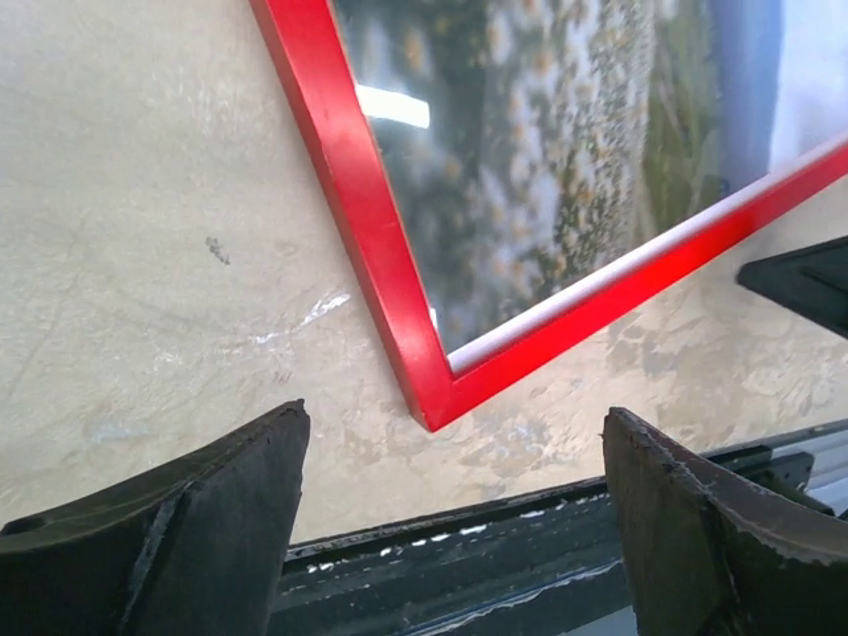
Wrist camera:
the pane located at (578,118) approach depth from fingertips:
0.186 m
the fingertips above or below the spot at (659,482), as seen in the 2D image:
Above
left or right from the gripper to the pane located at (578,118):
Right
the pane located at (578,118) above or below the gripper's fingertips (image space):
Above
